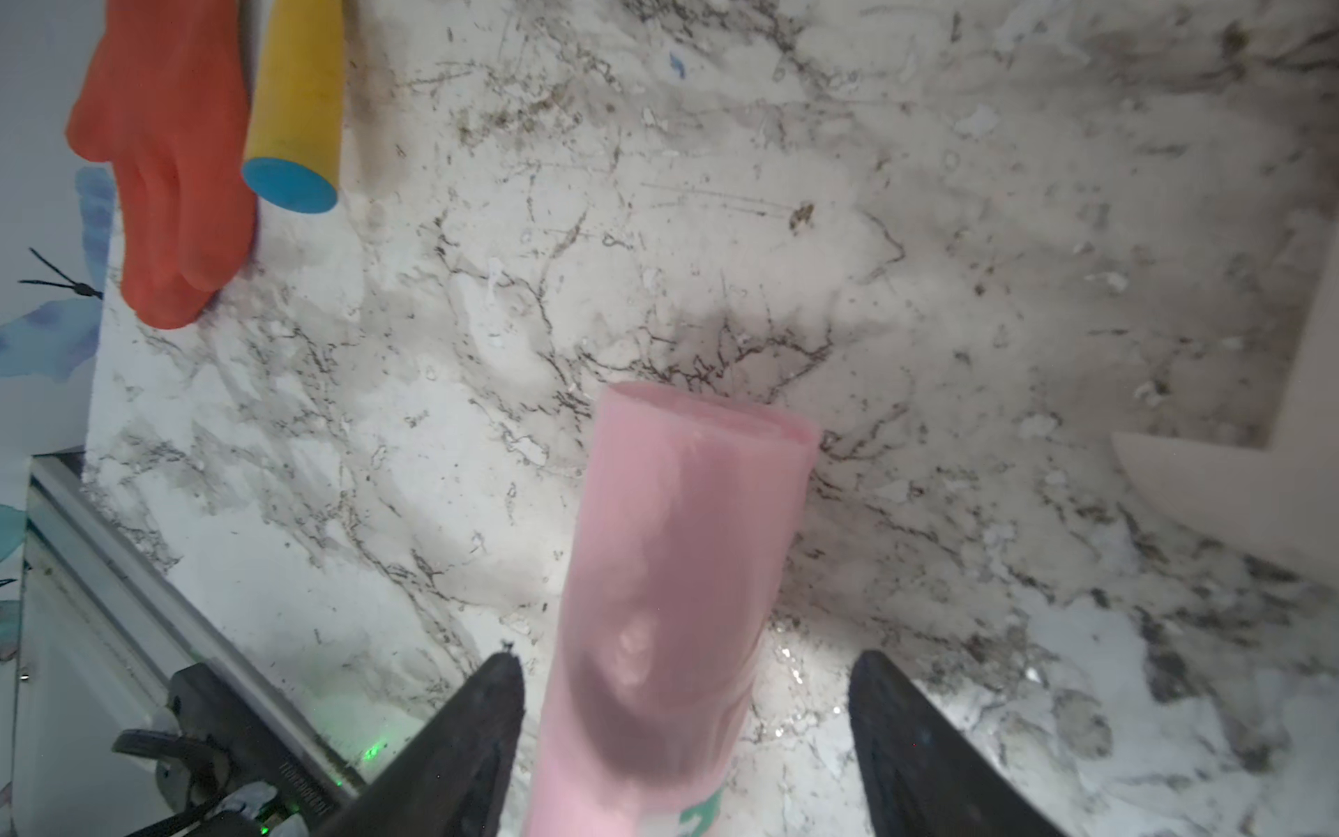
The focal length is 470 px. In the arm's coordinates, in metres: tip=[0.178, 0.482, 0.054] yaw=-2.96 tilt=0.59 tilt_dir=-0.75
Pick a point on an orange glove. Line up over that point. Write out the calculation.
Orange glove: at (166, 166)
Going straight down, the gripper lands at: (677, 681)
Gap right in the picture ≈ -0.247 m
Gap up in the picture ≈ 0.149 m
Picture right, in the arm's axes = (cos(yaw), sin(yaw)) = (cos(-2.96), sin(-2.96)) = (-0.984, -0.181)
Picture up, in the arm's axes = (-sin(yaw), cos(yaw)) = (0.181, -0.984)
Move = gap right × picture right + gap up × picture up = -0.247 × (-0.984, -0.181) + 0.149 × (0.181, -0.984) = (0.270, -0.102) m
Goal = tip + move = (0.178, 0.482) + (0.270, -0.102) = (0.448, 0.380) m
Length of the move = √(0.270² + (-0.102)²) = 0.289 m
Lined up already (within 0.02 m)? 0.289 ≥ 0.02, so no
